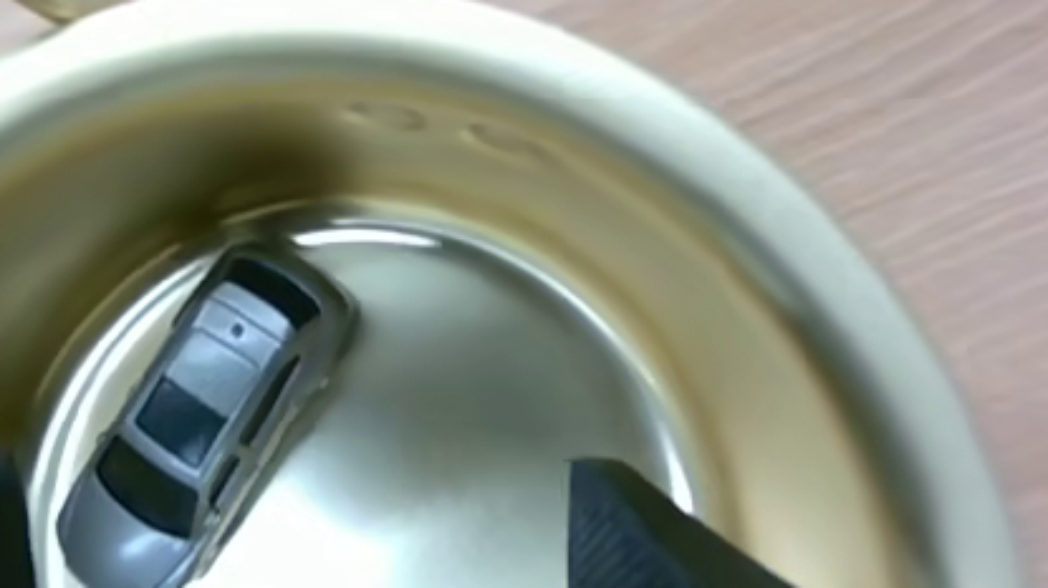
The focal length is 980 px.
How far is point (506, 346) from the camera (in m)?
0.179
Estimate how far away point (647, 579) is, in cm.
8.9
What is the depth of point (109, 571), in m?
0.175
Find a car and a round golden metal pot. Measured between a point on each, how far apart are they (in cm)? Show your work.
Car: pixel (167, 483), depth ~ 17.1 cm
Round golden metal pot: pixel (584, 271), depth ~ 17.1 cm
Gap in the image plane ~ 8.2 cm
Depth gap = 17.1 - 17.1 = 0.0 cm
Straight-line distance = sqrt(gap in the image plane**2 + depth gap**2) = sqrt(8.2**2 + 0.0**2) = 8.2 cm
